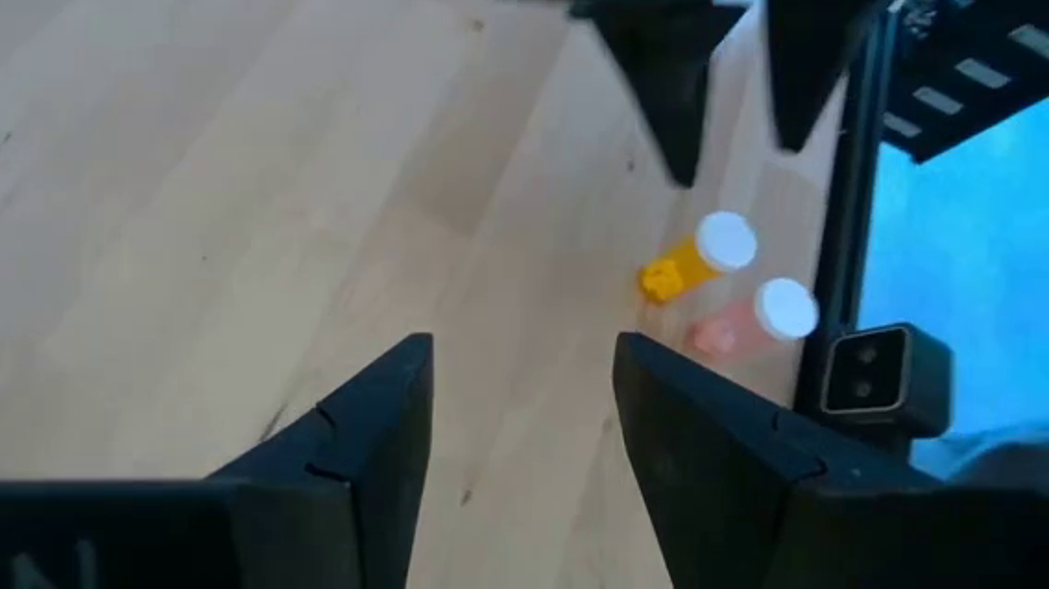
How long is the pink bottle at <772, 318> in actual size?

6.4 centimeters

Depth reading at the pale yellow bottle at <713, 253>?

26.5 centimeters

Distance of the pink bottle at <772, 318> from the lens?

26.0 centimeters

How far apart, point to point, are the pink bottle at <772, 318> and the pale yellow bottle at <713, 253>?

3.7 centimeters

